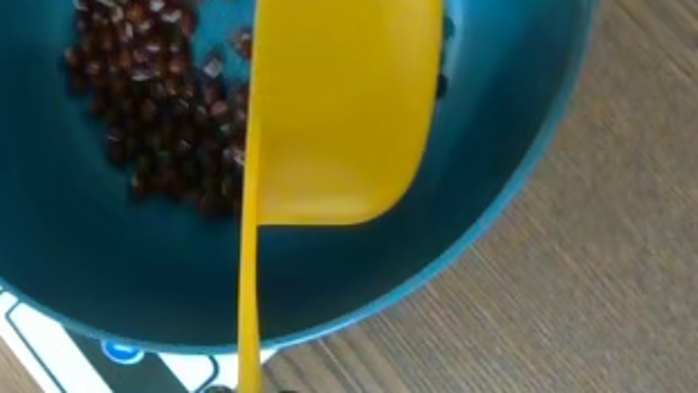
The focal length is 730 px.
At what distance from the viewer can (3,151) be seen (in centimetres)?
18.8

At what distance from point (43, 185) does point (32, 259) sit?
0.030 m

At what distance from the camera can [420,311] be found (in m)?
0.251

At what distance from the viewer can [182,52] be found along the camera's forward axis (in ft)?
0.706

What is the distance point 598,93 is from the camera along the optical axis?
0.243 meters

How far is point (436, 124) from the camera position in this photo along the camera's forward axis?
206 mm

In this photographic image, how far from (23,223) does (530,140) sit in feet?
0.407

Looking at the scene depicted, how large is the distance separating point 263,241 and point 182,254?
0.078 feet

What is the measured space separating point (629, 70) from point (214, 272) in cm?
14.7

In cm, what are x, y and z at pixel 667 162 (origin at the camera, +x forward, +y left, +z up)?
(24.1, -9.9, 1.1)

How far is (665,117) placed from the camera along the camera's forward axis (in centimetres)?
24.1

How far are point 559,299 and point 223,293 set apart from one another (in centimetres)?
11.7

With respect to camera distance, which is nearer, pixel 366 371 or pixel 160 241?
pixel 160 241

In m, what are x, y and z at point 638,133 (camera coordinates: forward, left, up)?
(0.242, -0.091, 0.020)

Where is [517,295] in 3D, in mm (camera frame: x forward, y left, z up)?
(248, -54, -32)

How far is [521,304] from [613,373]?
3.5 cm

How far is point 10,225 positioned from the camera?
6.89 inches

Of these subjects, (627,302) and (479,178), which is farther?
(627,302)

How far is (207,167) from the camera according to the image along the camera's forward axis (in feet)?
0.703

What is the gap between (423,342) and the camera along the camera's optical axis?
251 mm

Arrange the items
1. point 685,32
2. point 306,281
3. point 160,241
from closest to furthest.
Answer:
point 306,281
point 160,241
point 685,32

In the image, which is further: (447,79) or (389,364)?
(389,364)

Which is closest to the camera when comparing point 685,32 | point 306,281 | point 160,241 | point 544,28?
point 544,28
